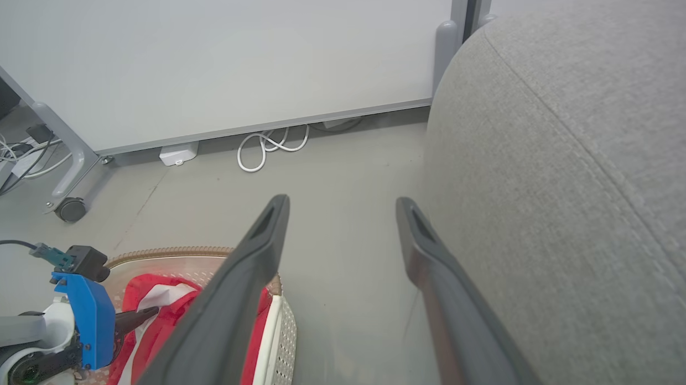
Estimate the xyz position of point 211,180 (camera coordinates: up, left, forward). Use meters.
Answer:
(0.029, 0.333, 0.679)

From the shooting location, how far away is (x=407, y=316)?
1.318 feet

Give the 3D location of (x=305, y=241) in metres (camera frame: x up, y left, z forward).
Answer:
(-0.094, 0.072, 0.518)

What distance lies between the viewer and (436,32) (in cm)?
51.8

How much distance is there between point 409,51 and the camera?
0.547 m

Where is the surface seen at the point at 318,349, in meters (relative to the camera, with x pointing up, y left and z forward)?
(-0.230, 0.035, 0.391)

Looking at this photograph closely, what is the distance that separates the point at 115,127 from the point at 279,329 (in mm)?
719

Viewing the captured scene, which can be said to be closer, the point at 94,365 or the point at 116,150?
the point at 94,365

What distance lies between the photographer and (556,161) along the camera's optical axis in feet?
0.445

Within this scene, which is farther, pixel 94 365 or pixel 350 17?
pixel 350 17

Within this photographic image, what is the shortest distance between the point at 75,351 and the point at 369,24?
62.4 centimetres

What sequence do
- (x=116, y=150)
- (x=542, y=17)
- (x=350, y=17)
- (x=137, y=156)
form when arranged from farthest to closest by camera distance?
(x=137, y=156)
(x=116, y=150)
(x=350, y=17)
(x=542, y=17)

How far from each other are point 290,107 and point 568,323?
0.627m

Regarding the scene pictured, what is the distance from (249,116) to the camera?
0.652 meters

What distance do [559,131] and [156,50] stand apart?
68.0cm

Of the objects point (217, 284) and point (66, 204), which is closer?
point (217, 284)

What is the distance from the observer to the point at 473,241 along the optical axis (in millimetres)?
201

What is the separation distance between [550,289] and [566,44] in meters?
0.162

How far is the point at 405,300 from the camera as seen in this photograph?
0.418 metres

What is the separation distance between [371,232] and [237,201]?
1.044 feet

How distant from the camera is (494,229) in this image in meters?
0.170

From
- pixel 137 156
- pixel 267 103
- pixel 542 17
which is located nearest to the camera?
pixel 542 17

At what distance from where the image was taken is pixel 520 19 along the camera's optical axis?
0.223 m
